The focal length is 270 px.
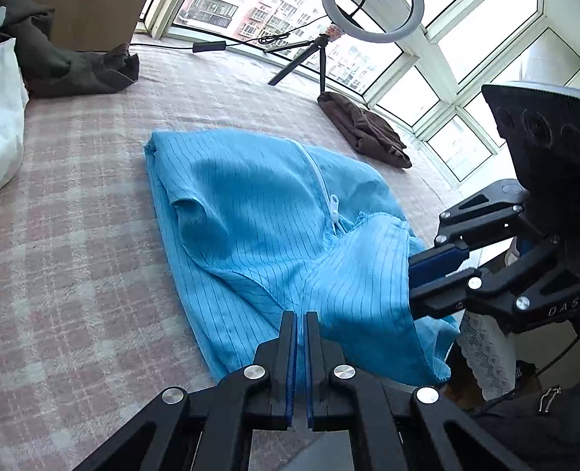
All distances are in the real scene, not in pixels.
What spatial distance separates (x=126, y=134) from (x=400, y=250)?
0.25 meters

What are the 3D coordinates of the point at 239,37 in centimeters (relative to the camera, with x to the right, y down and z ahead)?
(-13.7, -51.3, 53.6)

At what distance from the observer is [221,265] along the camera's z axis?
0.514ft

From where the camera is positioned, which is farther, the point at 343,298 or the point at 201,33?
the point at 201,33

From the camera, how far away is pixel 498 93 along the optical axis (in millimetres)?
100

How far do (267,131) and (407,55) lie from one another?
3.100ft

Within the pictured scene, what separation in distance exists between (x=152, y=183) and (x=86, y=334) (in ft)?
0.40

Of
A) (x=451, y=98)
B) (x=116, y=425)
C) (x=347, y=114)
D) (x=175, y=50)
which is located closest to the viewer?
(x=116, y=425)

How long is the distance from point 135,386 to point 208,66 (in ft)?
1.65

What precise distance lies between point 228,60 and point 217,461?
0.63 meters

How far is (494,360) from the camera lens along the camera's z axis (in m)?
0.81

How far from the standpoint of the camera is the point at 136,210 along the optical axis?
0.17 m

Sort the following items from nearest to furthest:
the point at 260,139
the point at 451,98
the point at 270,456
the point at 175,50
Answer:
1. the point at 270,456
2. the point at 260,139
3. the point at 175,50
4. the point at 451,98

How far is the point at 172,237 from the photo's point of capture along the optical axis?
6.21 inches

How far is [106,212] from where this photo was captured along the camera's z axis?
0.16 metres

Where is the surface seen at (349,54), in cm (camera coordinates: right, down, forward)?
(20.4, -65.7, 77.6)

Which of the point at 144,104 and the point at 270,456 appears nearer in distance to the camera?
the point at 270,456

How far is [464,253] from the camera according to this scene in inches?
4.94

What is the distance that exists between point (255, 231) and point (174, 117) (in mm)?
191

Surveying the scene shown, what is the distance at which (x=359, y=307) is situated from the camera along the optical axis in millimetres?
123

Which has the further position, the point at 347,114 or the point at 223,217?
the point at 347,114

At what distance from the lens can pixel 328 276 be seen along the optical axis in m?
0.16

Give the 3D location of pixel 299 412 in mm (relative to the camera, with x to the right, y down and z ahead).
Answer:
(6, 119, 150)
